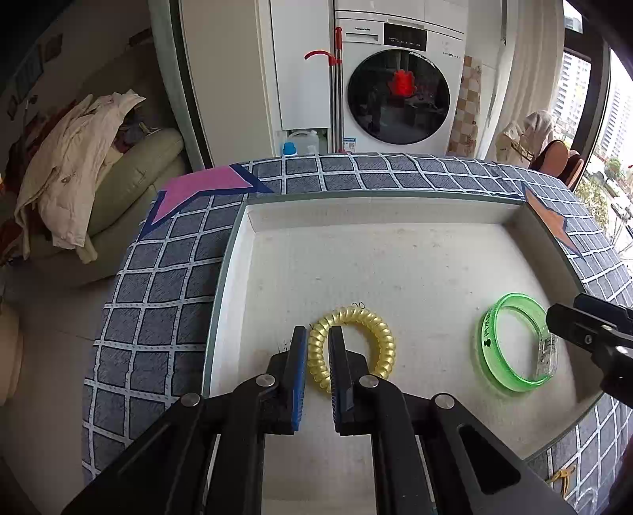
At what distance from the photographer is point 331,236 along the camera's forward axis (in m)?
0.20

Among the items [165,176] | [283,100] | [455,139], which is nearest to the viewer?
[165,176]

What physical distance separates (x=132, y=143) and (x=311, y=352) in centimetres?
96.0

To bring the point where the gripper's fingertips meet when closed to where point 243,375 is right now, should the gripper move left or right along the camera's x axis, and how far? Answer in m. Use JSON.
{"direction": "left", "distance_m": 0.046}

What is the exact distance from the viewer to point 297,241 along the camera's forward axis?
19.9 cm

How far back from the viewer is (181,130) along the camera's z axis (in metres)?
0.72

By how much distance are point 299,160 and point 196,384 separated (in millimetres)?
267

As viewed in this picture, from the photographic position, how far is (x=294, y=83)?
2.782 feet

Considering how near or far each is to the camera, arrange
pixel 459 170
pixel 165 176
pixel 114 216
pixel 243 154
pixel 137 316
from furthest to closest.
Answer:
1. pixel 243 154
2. pixel 165 176
3. pixel 114 216
4. pixel 459 170
5. pixel 137 316

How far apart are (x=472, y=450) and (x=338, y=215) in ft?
0.61

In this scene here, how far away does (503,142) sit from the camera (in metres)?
0.68

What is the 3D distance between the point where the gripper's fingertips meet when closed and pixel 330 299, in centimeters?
3.8

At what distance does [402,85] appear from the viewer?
79.9cm

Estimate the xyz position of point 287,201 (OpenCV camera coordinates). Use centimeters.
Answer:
(-2.6, -5.6, 18.9)

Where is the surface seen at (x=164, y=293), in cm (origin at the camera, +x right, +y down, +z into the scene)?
(-13.2, 1.9, 17.8)

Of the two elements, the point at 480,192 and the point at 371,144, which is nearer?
the point at 480,192

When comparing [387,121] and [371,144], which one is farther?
[371,144]

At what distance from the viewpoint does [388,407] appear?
6.1cm

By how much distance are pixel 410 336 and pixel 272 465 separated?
0.374 ft

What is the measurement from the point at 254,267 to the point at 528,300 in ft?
0.72

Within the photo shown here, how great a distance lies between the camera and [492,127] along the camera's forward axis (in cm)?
97.1

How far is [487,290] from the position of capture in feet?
0.53

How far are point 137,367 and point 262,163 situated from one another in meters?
0.27

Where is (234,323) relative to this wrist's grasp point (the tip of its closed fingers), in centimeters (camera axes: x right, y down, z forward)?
(-5.3, -0.2, 1.4)

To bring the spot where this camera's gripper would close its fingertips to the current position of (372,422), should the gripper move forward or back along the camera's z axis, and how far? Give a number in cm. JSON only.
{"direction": "back", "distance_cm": 6.9}

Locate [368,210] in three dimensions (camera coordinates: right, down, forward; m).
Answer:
(0.041, -0.050, 0.197)

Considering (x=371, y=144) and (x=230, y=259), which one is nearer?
(x=230, y=259)
